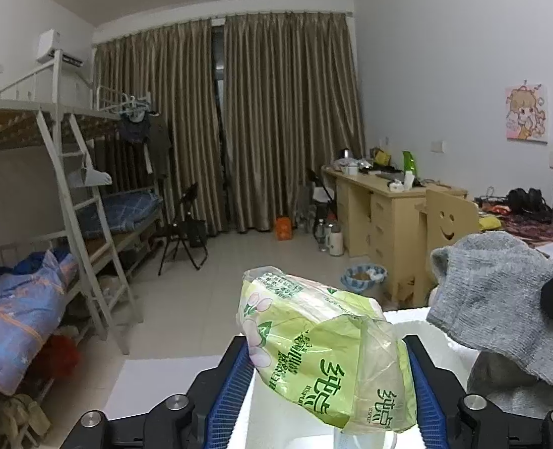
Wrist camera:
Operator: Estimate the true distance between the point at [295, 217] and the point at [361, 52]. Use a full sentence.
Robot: The direct distance between the point at [295, 217] and the point at [361, 52] works out to 2.21 metres.
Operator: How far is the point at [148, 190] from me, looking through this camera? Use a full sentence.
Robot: In this image, the depth of the point at [148, 190] is roughly 3.45 metres.
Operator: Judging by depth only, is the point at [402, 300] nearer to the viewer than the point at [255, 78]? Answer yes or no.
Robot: yes
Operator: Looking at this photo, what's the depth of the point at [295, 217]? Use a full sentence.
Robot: Relative to the camera, the point at [295, 217] sits at a depth of 3.55 metres.
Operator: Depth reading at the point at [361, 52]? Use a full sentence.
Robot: Measured from the camera, the point at [361, 52] is 3.31 metres away.
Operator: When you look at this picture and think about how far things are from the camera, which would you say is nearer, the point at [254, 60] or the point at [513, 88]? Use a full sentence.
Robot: Measured from the camera, the closer of the point at [254, 60] and the point at [513, 88] is the point at [513, 88].
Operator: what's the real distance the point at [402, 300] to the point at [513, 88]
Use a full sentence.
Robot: Taking depth into account, the point at [402, 300] and the point at [513, 88] are 1.48 metres apart.
